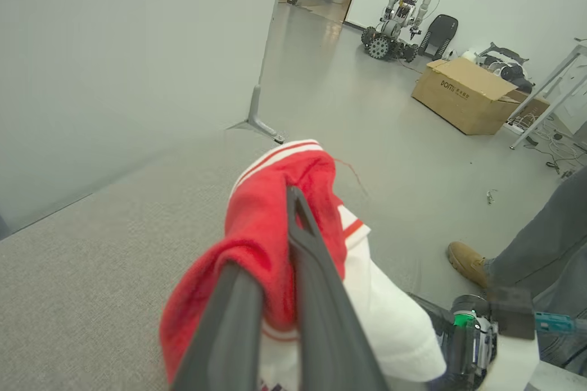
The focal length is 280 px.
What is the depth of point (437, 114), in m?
2.098
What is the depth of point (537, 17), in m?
2.731
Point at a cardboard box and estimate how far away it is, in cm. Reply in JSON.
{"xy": [465, 93], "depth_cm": 186.3}
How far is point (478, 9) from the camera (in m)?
2.981
